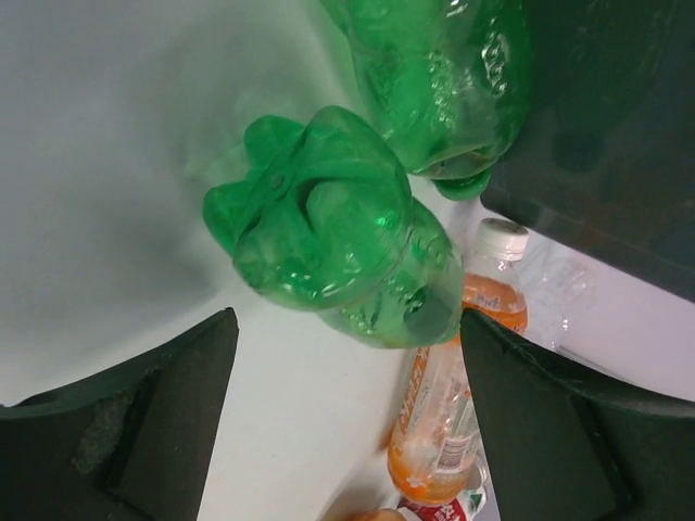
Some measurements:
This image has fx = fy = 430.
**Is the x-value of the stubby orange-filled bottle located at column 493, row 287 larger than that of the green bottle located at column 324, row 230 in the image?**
yes

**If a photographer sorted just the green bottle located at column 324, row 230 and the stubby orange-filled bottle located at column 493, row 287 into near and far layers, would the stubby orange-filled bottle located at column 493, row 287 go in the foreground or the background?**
the background

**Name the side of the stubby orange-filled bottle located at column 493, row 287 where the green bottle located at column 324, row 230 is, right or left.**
left

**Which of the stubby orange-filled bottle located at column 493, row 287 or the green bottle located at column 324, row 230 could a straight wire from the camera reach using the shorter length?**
the green bottle

